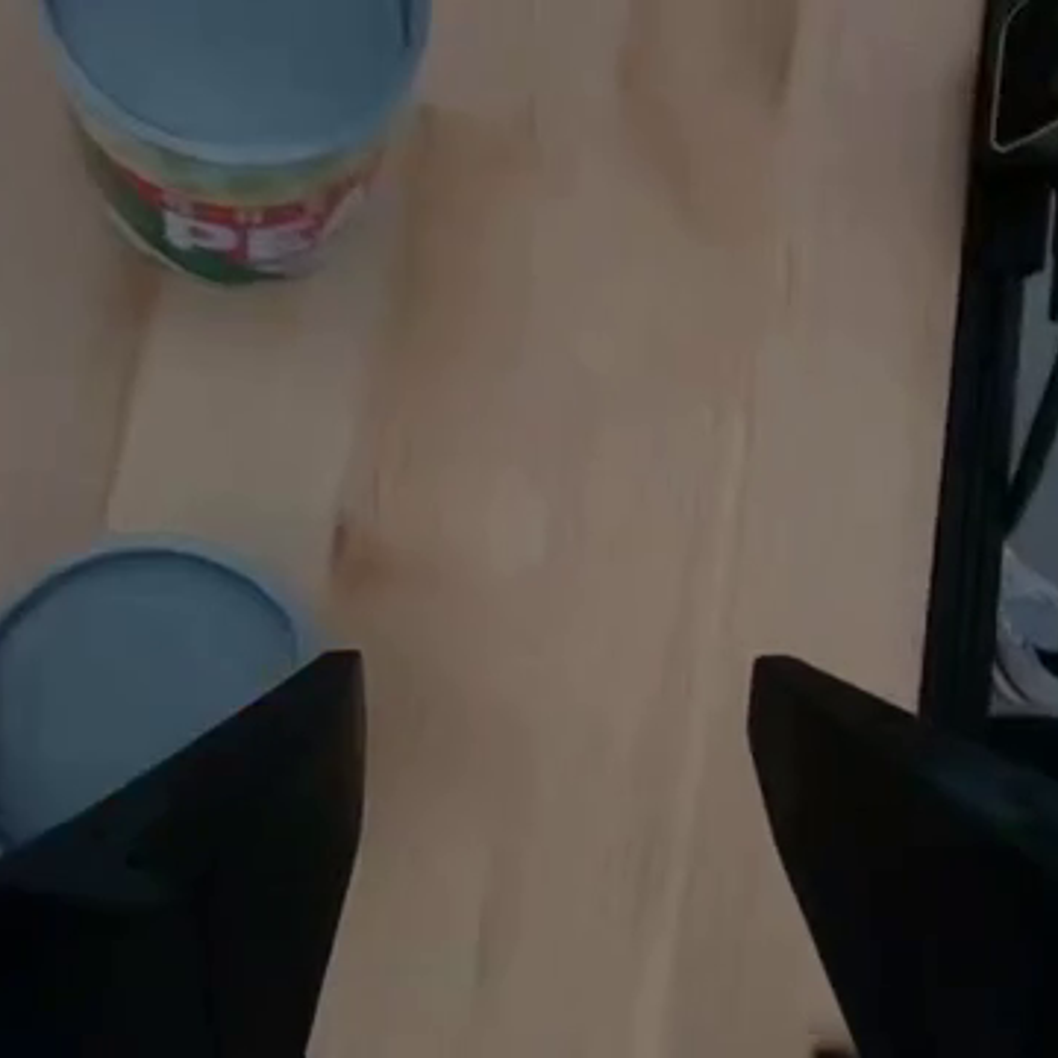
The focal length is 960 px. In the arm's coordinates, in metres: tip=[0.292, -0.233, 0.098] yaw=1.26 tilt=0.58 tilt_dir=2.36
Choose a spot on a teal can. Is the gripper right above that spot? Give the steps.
Teal can: pixel (127, 695)
Spot straight below the gripper: (400, 701)
Offset right in the image ≈ -0.054 m
Offset up in the image ≈ 0.001 m
Image right, in the arm's axes = (cos(yaw), sin(yaw)) = (cos(1.26), sin(1.26)) = (0.306, 0.952)
Image up, in the arm's axes = (-sin(yaw), cos(yaw)) = (-0.952, 0.306)
Move = offset right · image right + offset up · image up = -0.054 · (0.306, 0.952) + 0.001 · (-0.952, 0.306) = (-0.017, -0.051) m
Target = tip + move = (0.292, -0.233) + (-0.017, -0.051) = (0.275, -0.284) m
Length of the move = √((-0.017)² + (-0.051)²) = 0.054 m
Lined up (within 0.02 m)? 0.054 ≥ 0.02, so no
